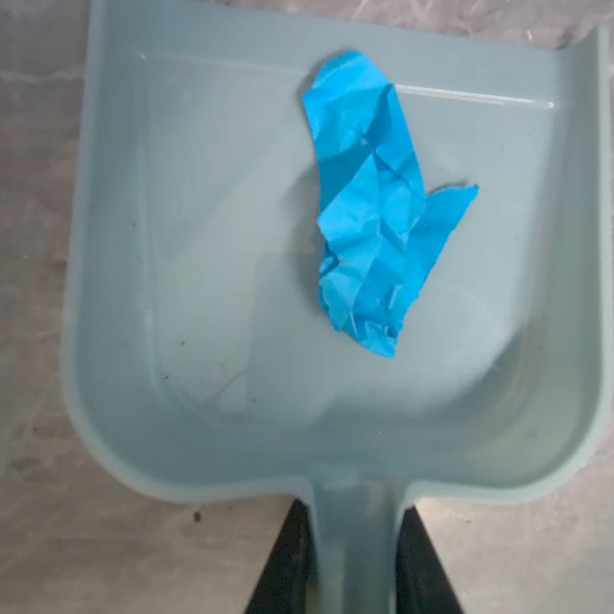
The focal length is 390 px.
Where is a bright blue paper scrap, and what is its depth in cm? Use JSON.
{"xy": [387, 226], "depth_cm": 10.4}
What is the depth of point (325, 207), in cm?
10.1
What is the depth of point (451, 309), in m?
0.110
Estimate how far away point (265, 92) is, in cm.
10.3
